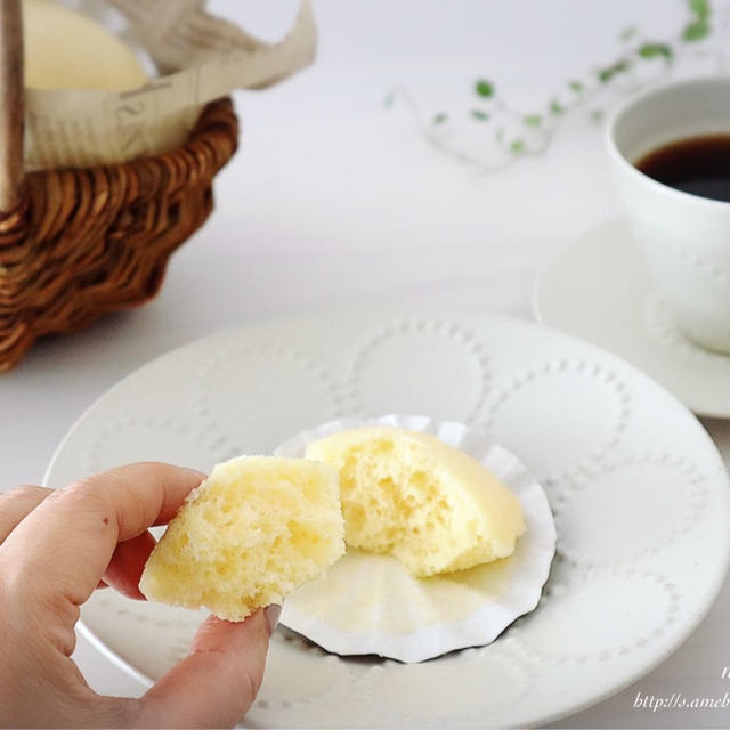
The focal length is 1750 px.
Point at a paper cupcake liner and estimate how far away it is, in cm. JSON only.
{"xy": [430, 602], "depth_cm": 55.1}
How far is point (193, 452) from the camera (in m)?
0.608
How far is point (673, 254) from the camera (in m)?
0.646
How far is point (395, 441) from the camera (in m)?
0.581
